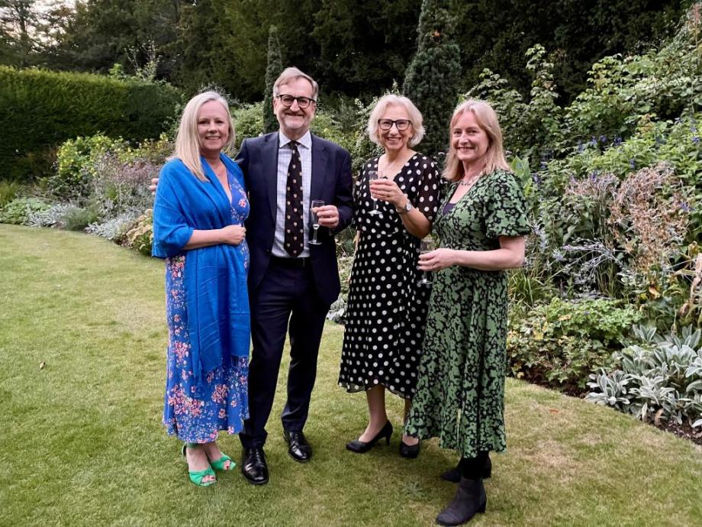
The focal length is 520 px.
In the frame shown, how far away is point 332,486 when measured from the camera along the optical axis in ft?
8.43

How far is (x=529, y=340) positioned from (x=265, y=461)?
222 cm

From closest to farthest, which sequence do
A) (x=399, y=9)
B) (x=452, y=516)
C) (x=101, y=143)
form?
(x=452, y=516) < (x=101, y=143) < (x=399, y=9)

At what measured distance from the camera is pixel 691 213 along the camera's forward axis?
4.04m

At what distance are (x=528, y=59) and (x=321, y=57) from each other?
7570 mm

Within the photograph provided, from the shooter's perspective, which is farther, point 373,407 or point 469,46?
point 469,46

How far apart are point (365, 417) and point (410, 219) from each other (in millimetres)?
1528

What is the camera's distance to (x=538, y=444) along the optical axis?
2947 millimetres

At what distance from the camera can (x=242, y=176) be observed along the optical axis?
2506mm

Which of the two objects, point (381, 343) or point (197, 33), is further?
point (197, 33)

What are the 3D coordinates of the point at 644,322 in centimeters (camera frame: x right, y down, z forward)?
(211, 43, 374)

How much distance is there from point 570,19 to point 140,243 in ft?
33.6

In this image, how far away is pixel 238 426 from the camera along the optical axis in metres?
2.49

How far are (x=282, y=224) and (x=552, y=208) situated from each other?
10.9 ft

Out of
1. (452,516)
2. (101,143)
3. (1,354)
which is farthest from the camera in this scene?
(101,143)

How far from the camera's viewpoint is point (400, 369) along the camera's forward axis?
2631 mm

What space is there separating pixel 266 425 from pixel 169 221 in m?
1.55

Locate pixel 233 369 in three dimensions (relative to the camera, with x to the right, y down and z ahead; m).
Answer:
(-0.56, 0.51, 2.49)

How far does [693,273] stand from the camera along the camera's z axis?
354 centimetres

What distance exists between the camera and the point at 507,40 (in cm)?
1279

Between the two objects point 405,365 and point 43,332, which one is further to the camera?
point 43,332

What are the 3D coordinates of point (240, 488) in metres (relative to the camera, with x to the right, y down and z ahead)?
(-0.54, 1.10, 2.53)

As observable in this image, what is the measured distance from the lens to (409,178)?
2.50 metres
